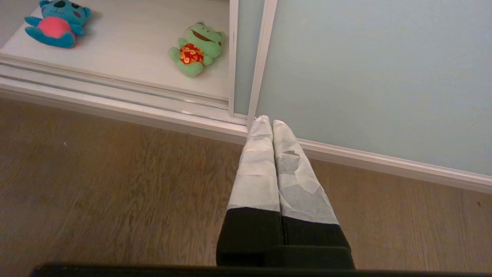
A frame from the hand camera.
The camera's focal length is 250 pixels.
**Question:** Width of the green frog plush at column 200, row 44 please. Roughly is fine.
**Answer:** 162 millimetres

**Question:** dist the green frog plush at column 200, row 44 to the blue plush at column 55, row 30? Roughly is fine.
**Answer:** 438 millimetres

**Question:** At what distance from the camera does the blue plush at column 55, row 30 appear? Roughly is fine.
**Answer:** 734 millimetres

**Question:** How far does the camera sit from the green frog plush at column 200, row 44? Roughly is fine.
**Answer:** 747 millimetres

